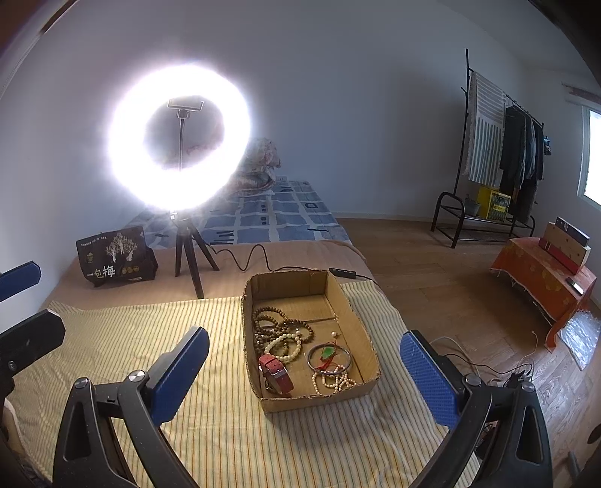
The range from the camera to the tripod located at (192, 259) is 469 mm.
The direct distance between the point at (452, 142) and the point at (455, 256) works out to 1134 mm.
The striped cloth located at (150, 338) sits 356 mm from the camera.
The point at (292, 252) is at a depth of 671 mm.
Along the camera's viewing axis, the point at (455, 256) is 1427 mm out.
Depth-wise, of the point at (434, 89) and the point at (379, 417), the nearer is the point at (379, 417).
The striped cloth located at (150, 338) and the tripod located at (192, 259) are 195 mm apart.
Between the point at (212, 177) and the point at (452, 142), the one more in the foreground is the point at (212, 177).
